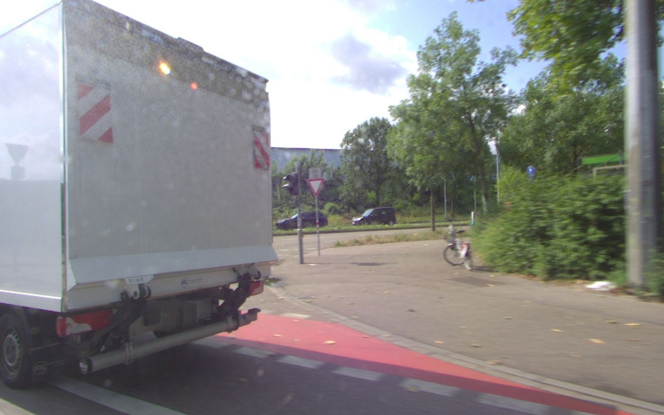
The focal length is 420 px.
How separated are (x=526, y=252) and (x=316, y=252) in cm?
1118

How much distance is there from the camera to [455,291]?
797 cm

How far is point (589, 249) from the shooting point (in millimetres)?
8003

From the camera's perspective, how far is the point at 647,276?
6402 millimetres

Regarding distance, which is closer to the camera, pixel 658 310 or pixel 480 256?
pixel 658 310

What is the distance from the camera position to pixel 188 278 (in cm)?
438

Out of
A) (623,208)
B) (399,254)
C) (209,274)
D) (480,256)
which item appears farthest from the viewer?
(399,254)

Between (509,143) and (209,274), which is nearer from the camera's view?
(209,274)

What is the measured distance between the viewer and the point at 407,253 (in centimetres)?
1561

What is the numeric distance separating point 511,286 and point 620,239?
6.59ft

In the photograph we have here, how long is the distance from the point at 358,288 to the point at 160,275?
17.9ft

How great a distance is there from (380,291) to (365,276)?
2.30 meters

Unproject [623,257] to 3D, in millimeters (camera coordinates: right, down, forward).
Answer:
(4624, 768, 6740)

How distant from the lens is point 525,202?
952cm

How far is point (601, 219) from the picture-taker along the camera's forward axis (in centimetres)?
807

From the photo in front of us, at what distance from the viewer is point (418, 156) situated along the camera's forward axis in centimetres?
1514

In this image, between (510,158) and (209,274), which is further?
(510,158)

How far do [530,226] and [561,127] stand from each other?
14.7 meters

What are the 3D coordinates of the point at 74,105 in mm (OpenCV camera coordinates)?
(-2156, -816, 3494)

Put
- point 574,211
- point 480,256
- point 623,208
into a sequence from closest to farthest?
point 623,208 → point 574,211 → point 480,256

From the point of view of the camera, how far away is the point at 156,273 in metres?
4.07

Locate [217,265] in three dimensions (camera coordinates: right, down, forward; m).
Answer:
(-1.29, 0.62, 4.66)

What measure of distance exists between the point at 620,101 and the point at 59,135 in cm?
771
